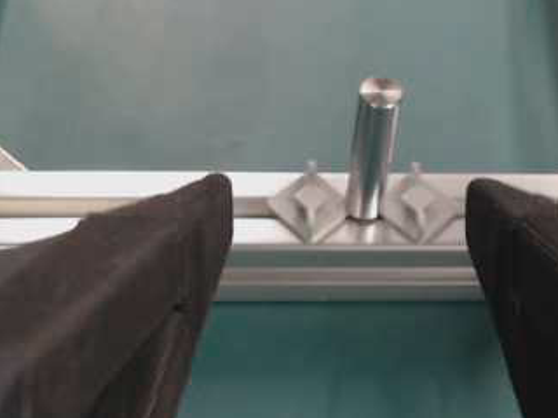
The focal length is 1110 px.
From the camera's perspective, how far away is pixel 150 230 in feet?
0.391

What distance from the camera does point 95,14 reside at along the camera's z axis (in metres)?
0.437

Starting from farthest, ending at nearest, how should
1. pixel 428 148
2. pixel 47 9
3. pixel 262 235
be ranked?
pixel 47 9 → pixel 428 148 → pixel 262 235

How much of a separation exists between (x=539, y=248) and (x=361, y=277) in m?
0.234

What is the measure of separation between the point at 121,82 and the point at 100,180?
0.072 metres

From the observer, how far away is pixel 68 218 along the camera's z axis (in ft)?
1.149

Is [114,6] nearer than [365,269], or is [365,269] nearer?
[365,269]

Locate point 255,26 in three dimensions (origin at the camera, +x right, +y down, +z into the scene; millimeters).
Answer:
(-9, -72, 437)

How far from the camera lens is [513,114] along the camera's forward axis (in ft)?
1.358

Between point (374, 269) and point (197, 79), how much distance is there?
114mm

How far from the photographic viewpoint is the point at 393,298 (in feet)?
1.180

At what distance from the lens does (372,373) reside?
0.344 meters

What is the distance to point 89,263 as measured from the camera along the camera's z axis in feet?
0.344

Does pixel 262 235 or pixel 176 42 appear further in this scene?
pixel 176 42

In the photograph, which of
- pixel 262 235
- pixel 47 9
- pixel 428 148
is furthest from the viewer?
pixel 47 9

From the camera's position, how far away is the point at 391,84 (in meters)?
0.308

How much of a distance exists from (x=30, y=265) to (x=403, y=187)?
0.836 ft

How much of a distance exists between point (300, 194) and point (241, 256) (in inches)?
1.05

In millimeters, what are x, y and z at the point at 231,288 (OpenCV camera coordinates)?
(-15, 25, 351)

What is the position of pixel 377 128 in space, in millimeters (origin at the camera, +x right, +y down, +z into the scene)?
(28, -23, 310)

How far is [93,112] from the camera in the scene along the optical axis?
0.405 m

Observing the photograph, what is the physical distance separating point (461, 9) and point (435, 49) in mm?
28

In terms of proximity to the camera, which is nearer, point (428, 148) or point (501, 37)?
point (428, 148)
